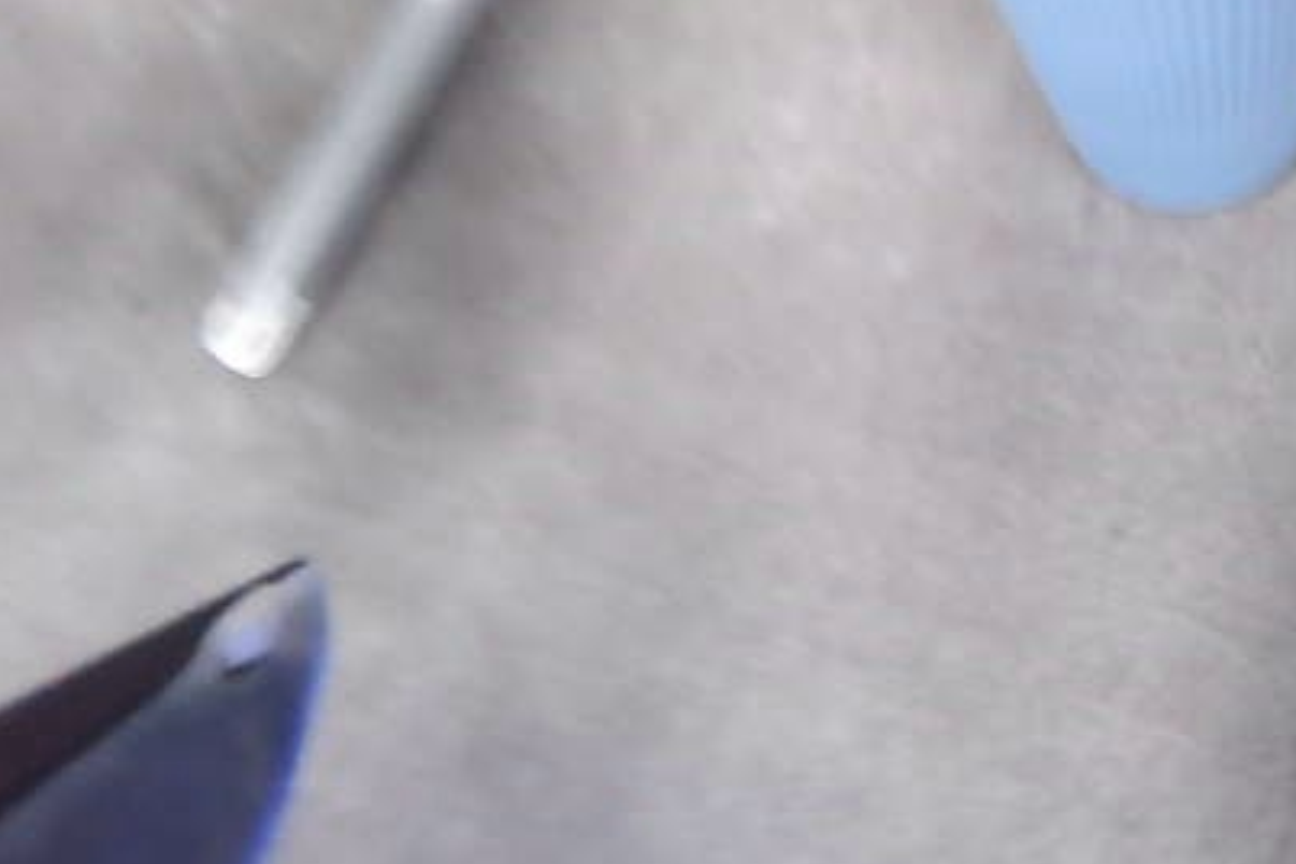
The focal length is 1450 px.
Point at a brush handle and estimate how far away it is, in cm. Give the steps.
Position in the image: (304, 233)
Opposite edges: (342, 87), (414, 131)
Apparent size = √((414 − 342)² + (131 − 87)²) = 84 px
True size ≈ 2.3 cm
Depth = focal length × true size ÷ apparent size = 1450 × 2.3 ÷ 84 = 39.7 cm
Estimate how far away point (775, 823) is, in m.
0.299
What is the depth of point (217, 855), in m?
0.109
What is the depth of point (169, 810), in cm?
10.3
